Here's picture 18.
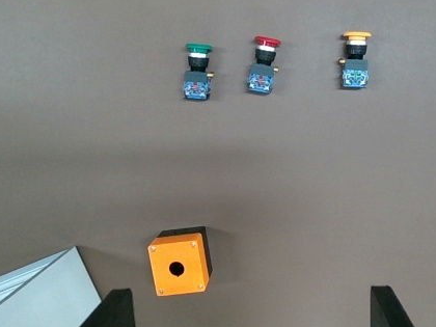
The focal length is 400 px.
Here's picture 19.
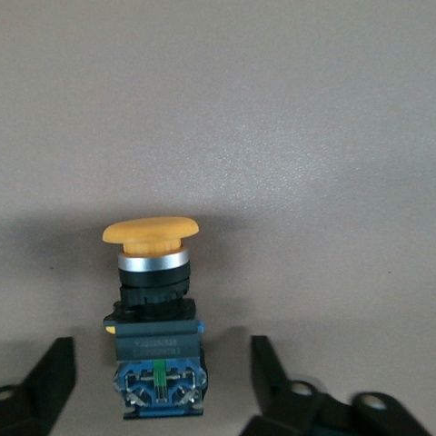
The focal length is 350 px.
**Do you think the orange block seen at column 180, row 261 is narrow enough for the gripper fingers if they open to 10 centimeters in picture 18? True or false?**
True.

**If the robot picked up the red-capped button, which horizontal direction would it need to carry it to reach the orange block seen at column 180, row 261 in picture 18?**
left

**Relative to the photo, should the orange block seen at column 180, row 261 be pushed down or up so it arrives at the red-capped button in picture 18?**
up

